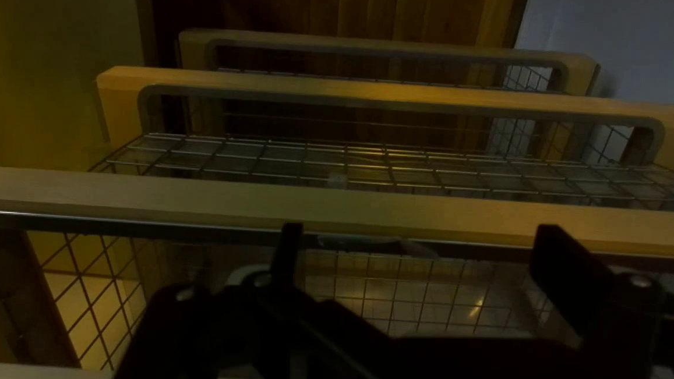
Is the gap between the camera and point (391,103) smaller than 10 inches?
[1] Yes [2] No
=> [2] No
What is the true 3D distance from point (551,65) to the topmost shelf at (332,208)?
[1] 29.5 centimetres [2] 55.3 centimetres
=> [2] 55.3 centimetres
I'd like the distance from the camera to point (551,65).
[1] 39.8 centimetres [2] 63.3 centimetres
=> [2] 63.3 centimetres
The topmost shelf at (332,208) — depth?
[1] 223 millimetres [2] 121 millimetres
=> [1] 223 millimetres
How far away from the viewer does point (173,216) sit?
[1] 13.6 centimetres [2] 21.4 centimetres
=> [2] 21.4 centimetres
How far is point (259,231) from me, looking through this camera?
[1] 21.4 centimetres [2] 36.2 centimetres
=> [1] 21.4 centimetres
